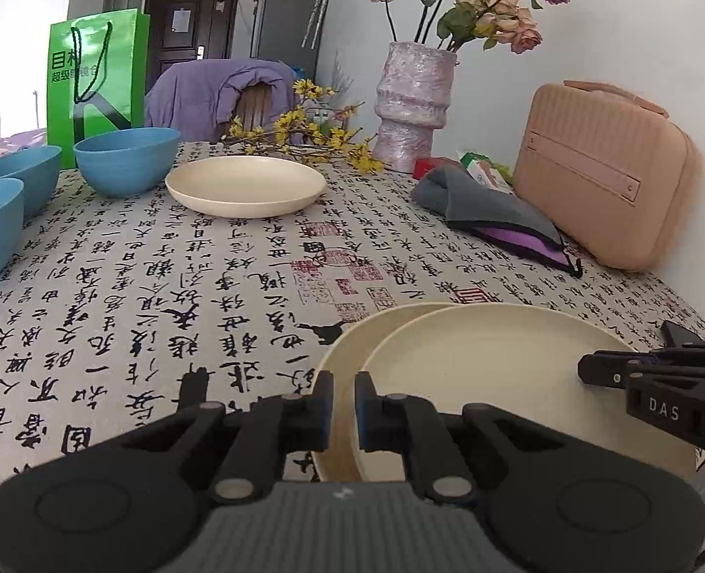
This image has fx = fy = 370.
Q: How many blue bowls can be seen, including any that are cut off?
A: Three blue bowls.
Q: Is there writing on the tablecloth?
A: Yes, black characters.
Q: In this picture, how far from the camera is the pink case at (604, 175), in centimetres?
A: approx. 41.1 cm
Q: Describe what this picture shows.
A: A black gripper is in front of a table covered with a character-printed cloth, holding cream plates, blue bowls, flowers, a vase, a green bag and a pink case.
